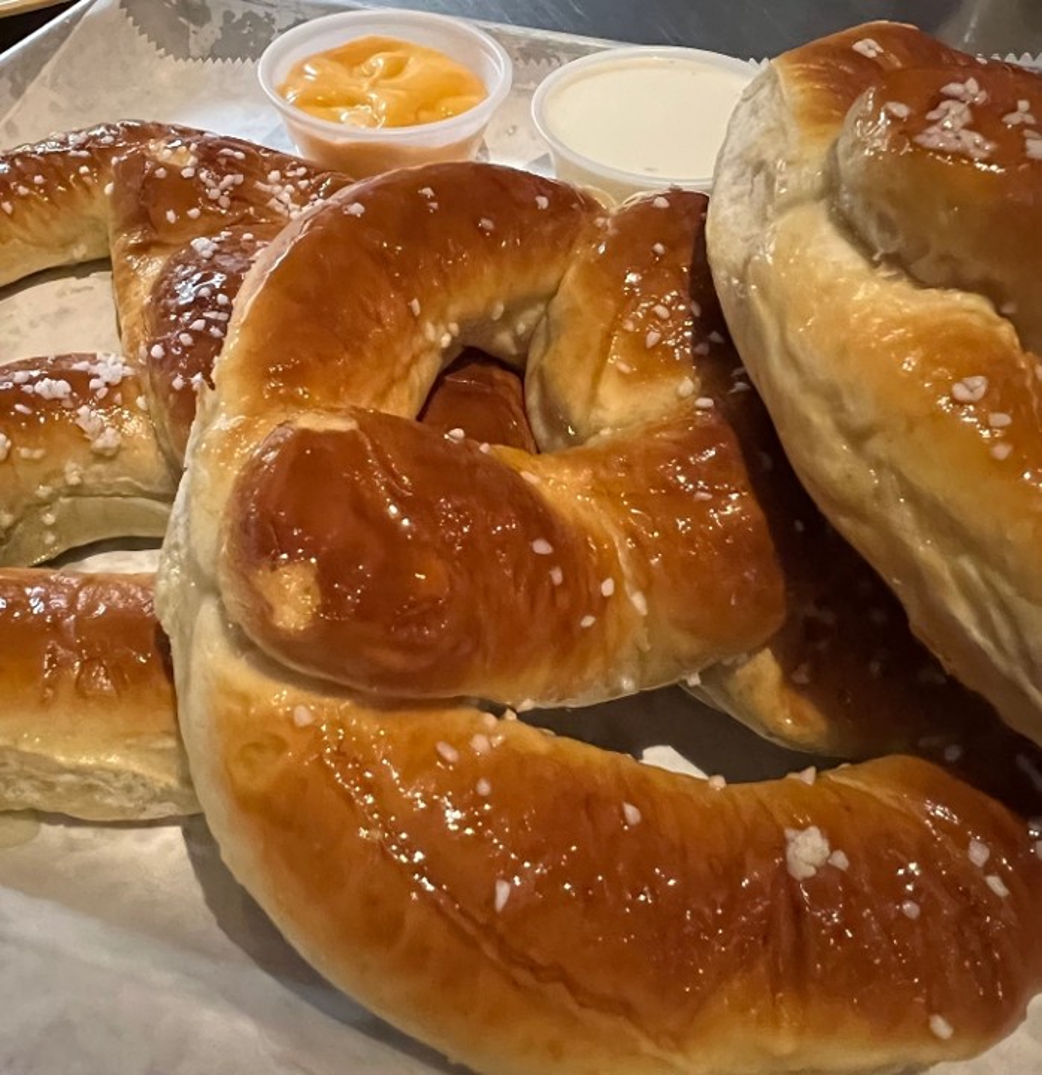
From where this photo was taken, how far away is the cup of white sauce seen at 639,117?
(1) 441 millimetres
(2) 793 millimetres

1

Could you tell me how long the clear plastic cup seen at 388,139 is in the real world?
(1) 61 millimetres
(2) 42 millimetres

1

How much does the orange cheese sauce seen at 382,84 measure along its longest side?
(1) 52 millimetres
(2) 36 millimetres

1

